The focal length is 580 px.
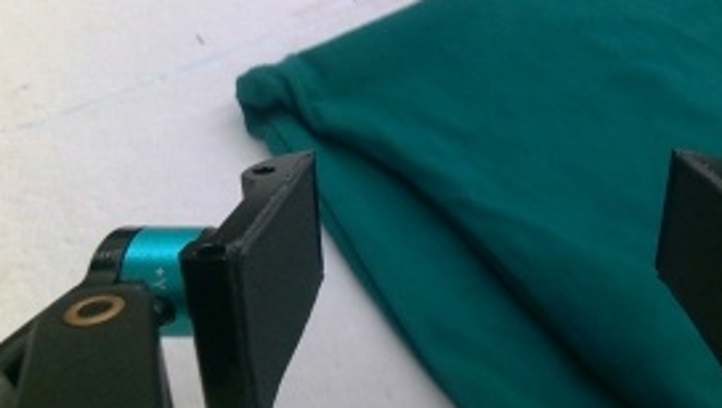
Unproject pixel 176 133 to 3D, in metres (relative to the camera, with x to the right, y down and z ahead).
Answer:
(-0.060, -0.023, 0.200)

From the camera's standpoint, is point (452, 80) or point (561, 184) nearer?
point (561, 184)

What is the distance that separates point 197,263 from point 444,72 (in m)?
0.148

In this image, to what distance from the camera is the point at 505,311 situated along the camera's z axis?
161 millimetres

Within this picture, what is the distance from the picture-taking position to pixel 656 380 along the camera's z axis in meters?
0.143

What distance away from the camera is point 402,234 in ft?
0.565

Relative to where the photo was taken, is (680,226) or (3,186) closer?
(680,226)

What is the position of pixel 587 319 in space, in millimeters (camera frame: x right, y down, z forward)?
(63, 32, 153)

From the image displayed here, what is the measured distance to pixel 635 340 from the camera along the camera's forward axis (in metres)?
0.148

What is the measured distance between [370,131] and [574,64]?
8.7 cm

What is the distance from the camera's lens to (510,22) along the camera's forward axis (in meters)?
0.225

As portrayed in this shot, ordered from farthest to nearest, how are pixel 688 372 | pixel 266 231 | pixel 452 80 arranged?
pixel 452 80
pixel 688 372
pixel 266 231

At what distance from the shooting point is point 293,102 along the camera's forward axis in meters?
0.195

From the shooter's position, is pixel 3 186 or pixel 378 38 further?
pixel 378 38

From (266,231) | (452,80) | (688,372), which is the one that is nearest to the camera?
(266,231)

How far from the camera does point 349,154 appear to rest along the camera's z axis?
18.8 centimetres

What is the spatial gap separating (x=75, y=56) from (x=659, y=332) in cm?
21.6

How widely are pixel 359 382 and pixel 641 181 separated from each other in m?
0.113

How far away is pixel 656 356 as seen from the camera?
0.146 meters

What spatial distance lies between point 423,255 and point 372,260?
0.015 metres

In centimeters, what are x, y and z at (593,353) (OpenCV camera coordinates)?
(6.3, 4.1, 15.0)

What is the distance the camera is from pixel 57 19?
0.232m

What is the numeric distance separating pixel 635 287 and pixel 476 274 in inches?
1.82
